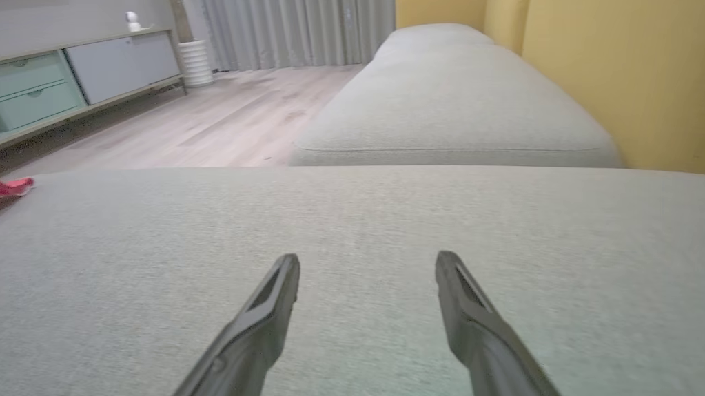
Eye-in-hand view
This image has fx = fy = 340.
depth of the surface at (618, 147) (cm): 57
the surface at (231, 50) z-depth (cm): 381
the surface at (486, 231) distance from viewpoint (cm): 25
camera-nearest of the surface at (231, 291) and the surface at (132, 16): surface at (231, 291)
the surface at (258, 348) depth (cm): 7
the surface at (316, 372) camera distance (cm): 16
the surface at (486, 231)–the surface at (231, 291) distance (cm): 18
